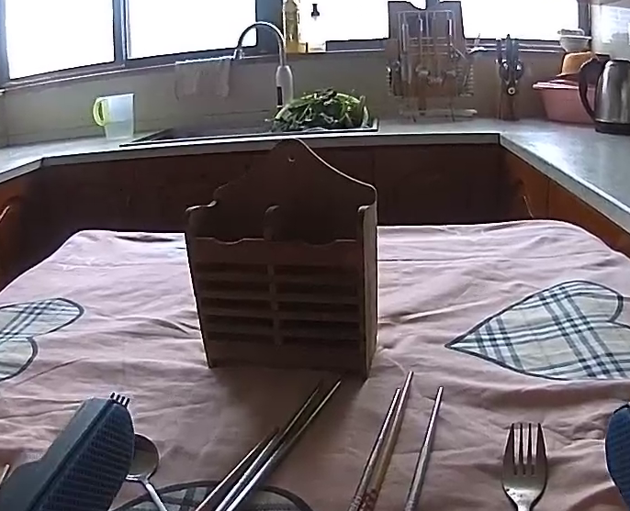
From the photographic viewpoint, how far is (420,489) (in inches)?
12.24

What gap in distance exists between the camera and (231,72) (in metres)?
2.040

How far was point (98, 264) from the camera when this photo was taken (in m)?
0.752

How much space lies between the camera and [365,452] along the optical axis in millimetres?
354

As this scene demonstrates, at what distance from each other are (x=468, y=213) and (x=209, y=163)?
2.481 feet

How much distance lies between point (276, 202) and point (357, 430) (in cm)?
20.5

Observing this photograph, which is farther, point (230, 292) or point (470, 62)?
point (470, 62)

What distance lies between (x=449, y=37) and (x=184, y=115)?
3.397 feet

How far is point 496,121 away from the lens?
177.7 cm

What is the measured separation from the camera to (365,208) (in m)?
0.421

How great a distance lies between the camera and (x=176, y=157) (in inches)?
63.42

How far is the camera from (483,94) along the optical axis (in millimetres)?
1830

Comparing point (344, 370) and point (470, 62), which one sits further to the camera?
point (470, 62)

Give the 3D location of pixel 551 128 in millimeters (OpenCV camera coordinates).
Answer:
(698, -376, 1549)

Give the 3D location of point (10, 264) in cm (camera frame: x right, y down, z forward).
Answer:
(-91.2, 3.3, 151.7)

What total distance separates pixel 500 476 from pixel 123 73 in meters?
2.171
